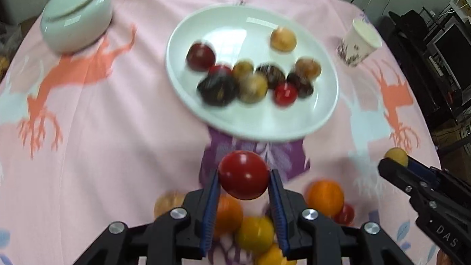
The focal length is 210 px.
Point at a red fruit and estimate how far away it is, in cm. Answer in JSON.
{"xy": [242, 179], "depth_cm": 10.9}
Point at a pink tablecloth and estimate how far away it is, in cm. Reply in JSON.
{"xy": [107, 144], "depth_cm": 20.3}
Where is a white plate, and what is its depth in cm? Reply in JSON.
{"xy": [253, 123], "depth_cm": 25.6}
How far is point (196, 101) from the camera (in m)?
0.241
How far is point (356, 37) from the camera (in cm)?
30.5
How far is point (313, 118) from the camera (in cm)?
26.6
